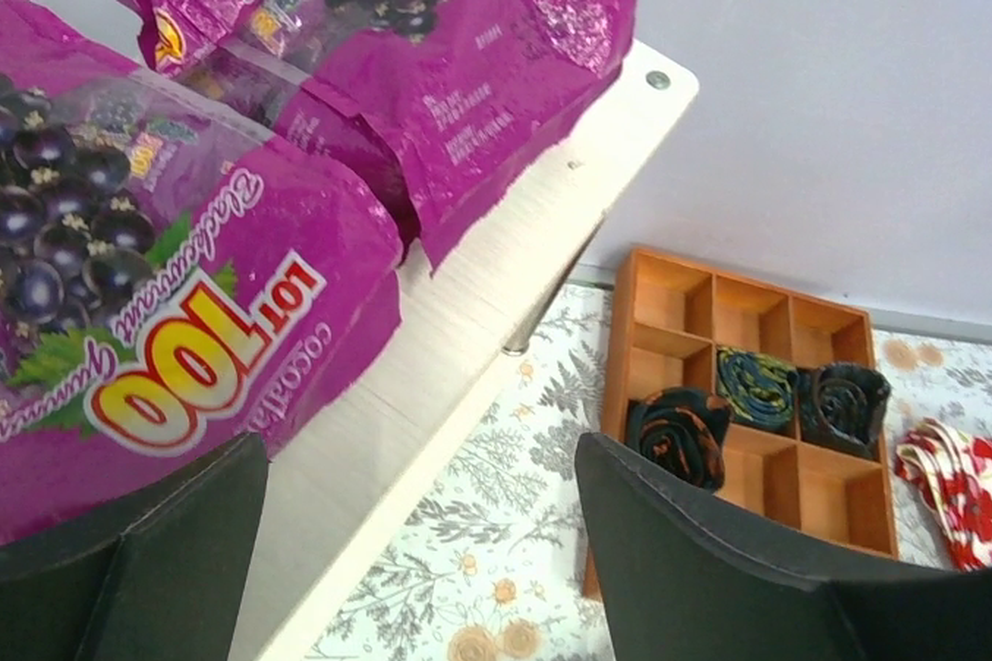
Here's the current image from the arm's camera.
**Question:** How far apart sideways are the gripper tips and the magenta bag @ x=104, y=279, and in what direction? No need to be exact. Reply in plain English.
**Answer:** To line the gripper up with the magenta bag @ x=104, y=279, it needs to move 8 centimetres to the left.

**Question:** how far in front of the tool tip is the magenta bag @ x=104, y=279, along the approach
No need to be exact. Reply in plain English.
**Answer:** Along the gripper's pointing direction, the magenta bag @ x=104, y=279 lies ahead of the fingertips by 3 centimetres.

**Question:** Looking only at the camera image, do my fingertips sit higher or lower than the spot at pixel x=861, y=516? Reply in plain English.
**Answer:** The fingertips are higher in the camera image.

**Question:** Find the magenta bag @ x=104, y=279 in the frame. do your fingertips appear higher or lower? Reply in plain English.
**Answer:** The fingertips are lower in the frame.

